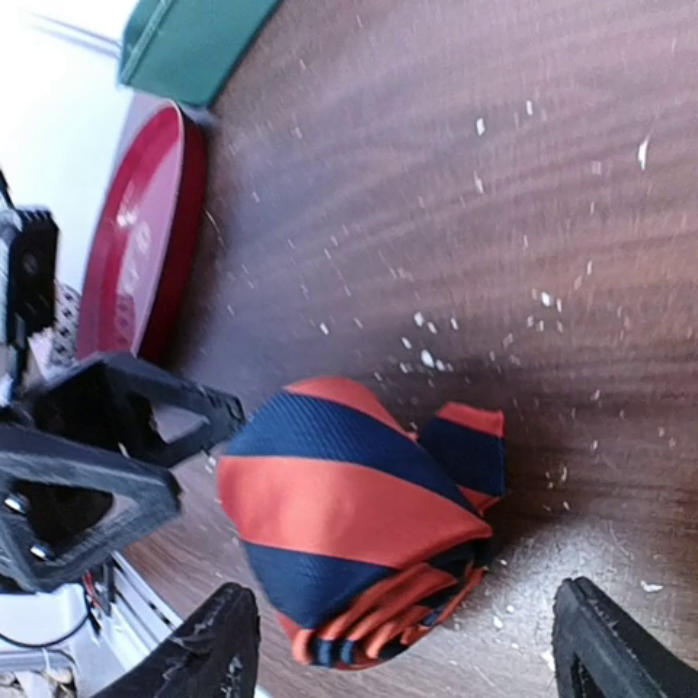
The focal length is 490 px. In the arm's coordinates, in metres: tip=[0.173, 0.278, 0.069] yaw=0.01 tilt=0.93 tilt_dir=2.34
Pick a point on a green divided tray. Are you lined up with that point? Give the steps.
Green divided tray: at (183, 47)
Going straight down, the gripper lands at: (542, 554)
Offset right in the image: about -0.223 m
Offset up in the image: about 0.328 m
Image right, in the arm's axes = (cos(yaw), sin(yaw)) = (cos(0.01), sin(0.01)) = (1.000, 0.010)
Image up, in the arm's axes = (-sin(yaw), cos(yaw)) = (-0.010, 1.000)
Move = offset right * image right + offset up * image up = -0.223 * (1.000, 0.010) + 0.328 * (-0.010, 1.000) = (-0.226, 0.326) m
Target = tip + move = (0.173, 0.278) + (-0.226, 0.326) = (-0.053, 0.604) m
Distance to move = sqrt((-0.226)^2 + 0.326^2) = 0.397 m
Lined up (within 0.02 m)? 0.397 >= 0.02, so no
